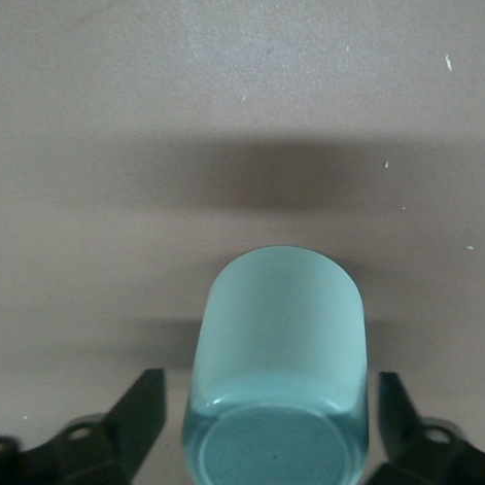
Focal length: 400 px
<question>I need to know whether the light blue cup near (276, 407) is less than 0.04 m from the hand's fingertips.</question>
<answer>nope</answer>
